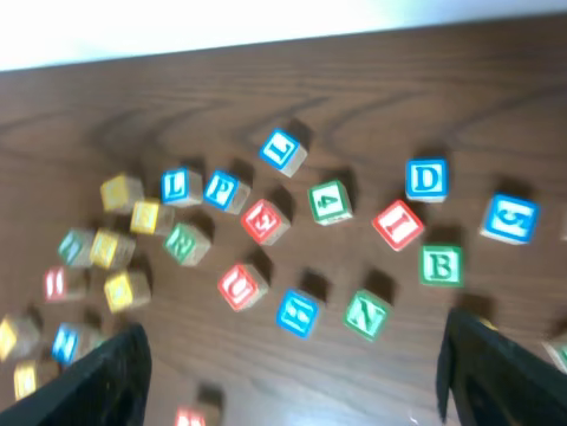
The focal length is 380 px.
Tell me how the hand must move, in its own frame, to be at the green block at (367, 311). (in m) 0.064 right, then 0.131 down, then 0.176 forward
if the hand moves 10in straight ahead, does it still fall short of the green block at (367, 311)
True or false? False.
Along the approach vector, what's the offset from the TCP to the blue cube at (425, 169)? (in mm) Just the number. 223
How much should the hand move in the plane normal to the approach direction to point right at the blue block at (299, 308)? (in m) 0.009 right, then 0.140 down
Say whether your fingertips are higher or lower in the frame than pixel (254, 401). Higher.
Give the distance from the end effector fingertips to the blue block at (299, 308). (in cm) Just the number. 23.7
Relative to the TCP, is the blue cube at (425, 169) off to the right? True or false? True.
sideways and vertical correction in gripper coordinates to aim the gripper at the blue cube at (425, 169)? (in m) 0.110 right, then 0.027 down
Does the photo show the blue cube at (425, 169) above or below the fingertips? Above.
